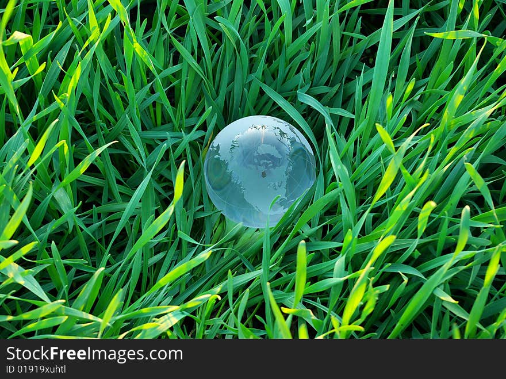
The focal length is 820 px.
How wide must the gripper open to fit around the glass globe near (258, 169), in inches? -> 3.1
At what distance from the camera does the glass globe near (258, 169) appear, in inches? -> 23.0
